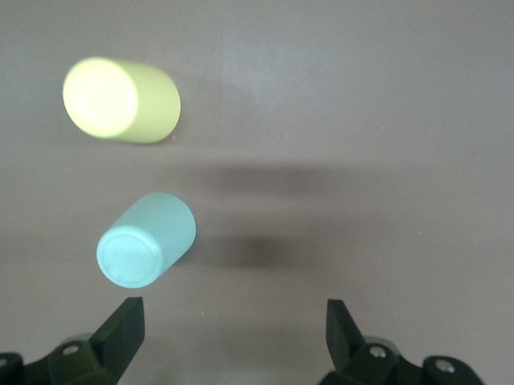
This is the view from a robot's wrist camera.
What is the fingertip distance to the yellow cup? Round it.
17 cm
